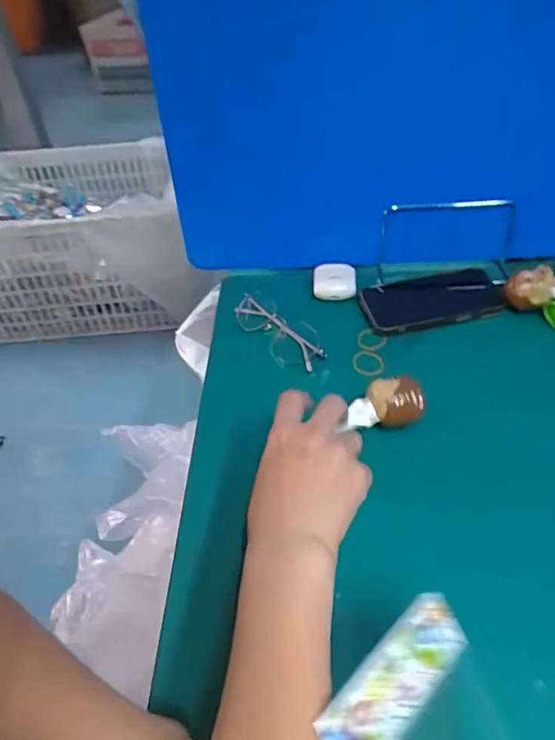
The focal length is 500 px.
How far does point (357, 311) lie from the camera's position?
1.865 ft

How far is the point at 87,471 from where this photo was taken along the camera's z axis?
4.432 ft

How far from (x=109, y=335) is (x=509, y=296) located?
5.150 ft

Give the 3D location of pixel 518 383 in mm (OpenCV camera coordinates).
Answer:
(242, 14, 502)

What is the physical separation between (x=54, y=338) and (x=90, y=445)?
26.48 inches

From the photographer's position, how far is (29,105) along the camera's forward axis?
6.989 ft

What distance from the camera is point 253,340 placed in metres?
0.542

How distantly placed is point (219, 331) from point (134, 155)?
1861mm

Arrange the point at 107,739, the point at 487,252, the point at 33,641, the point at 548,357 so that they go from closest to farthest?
the point at 107,739 → the point at 33,641 → the point at 548,357 → the point at 487,252

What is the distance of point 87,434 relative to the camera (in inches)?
54.64

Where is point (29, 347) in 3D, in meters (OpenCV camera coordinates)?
(-0.908, -0.081, 1.867)

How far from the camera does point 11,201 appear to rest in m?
1.898

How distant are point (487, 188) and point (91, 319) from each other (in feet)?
5.015

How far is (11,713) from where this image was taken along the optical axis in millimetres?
272

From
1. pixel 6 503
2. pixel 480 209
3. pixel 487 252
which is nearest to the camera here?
pixel 480 209

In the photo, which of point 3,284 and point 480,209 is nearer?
point 480,209

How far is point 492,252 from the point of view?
2.185 ft

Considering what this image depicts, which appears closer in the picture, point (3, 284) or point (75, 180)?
point (3, 284)

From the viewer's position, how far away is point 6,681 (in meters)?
0.276

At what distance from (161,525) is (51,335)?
152.3 centimetres

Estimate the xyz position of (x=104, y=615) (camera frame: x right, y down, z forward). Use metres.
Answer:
(-0.169, 0.240, 0.484)

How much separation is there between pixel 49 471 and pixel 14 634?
1.143m
